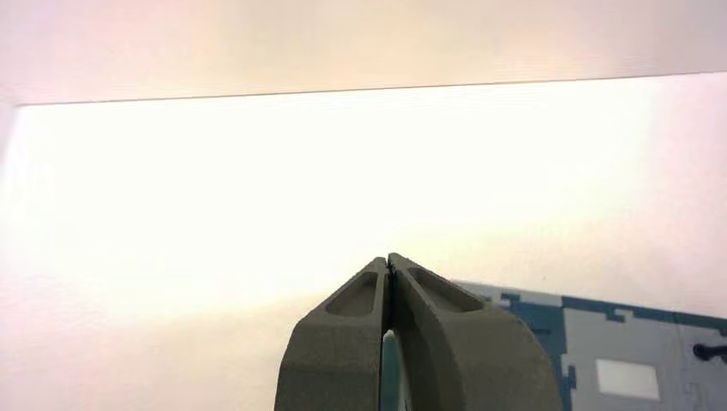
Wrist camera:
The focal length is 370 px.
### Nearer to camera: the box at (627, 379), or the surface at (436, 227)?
The box at (627, 379)

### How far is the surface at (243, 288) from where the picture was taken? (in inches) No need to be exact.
Approximately 15 inches

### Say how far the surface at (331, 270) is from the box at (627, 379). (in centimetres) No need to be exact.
Approximately 27 centimetres

